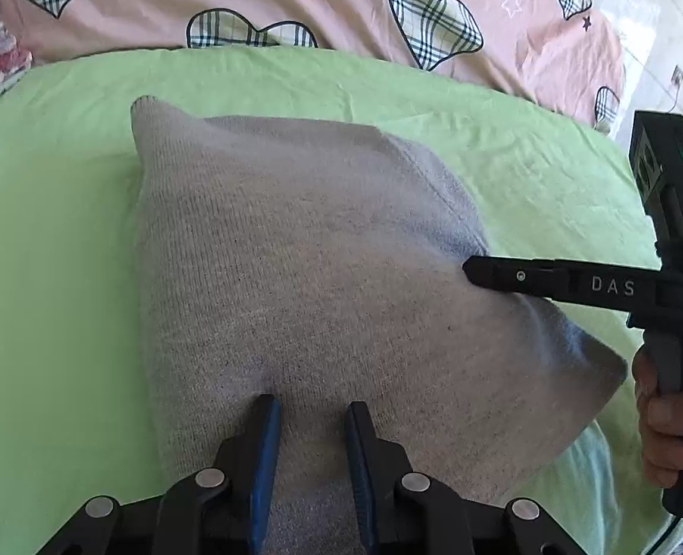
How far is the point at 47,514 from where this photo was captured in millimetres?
81

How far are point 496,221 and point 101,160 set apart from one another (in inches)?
14.36

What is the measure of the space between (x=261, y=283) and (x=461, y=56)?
2.122ft

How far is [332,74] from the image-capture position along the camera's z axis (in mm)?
467

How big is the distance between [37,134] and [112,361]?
29.6 cm

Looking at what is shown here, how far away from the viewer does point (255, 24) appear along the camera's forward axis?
1.442ft

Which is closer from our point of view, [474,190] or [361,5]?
[474,190]

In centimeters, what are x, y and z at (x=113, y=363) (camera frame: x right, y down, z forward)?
(-9.8, 3.5, 13.3)

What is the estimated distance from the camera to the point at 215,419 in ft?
0.331

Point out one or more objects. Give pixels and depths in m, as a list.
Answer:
- grey knitted garment (306, 286): 0.139 m

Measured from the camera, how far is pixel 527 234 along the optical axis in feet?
1.096

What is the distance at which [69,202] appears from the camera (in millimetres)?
198

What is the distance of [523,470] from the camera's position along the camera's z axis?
0.423 ft

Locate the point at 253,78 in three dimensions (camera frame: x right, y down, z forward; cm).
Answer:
(-10.4, -25.4, 40.5)

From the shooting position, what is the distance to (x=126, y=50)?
38.9 centimetres

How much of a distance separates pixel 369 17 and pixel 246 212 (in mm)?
509

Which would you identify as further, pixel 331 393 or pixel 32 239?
pixel 32 239

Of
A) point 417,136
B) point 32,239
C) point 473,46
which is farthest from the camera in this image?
point 473,46
